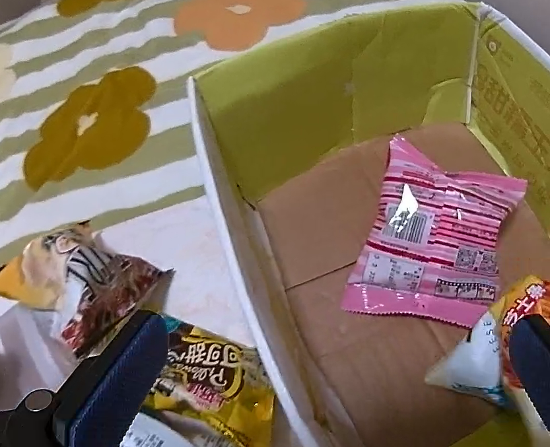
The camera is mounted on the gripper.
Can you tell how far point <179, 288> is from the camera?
32.1 centimetres

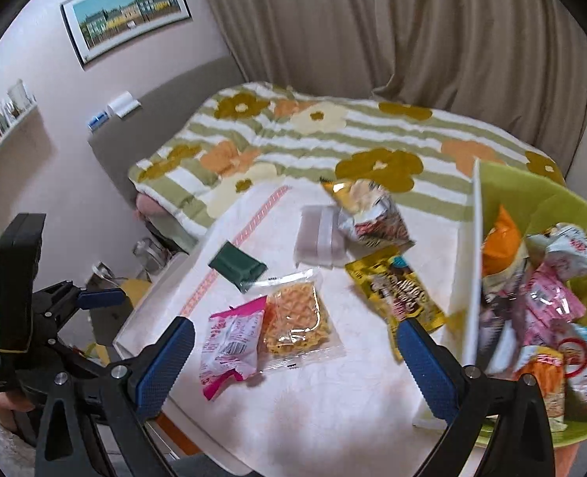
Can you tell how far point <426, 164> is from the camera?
70.9 centimetres

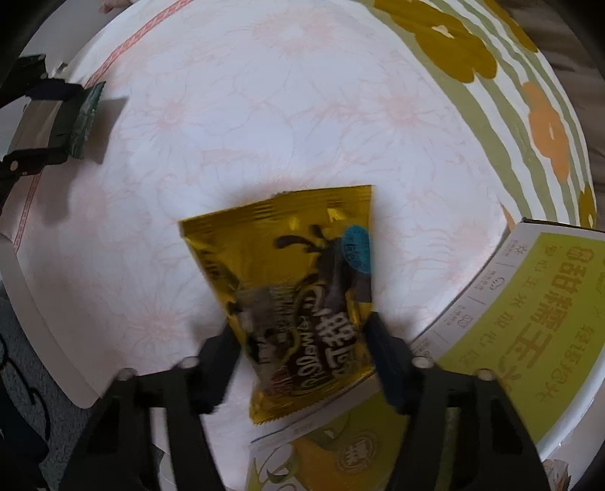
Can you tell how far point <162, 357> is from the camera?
11.9 centimetres

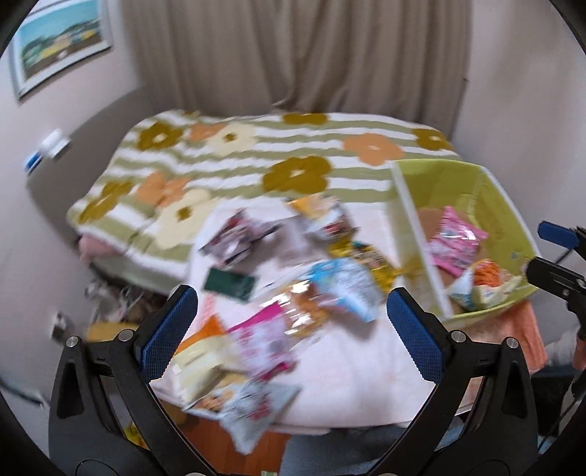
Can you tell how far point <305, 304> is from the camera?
32.9 centimetres

